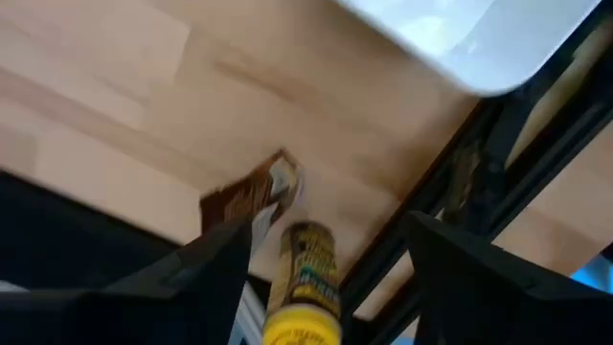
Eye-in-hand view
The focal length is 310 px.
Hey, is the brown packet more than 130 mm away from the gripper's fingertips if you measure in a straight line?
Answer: no
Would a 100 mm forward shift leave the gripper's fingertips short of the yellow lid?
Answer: no
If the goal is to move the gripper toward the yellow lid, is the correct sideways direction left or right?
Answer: left
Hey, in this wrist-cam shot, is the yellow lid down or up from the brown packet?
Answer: down
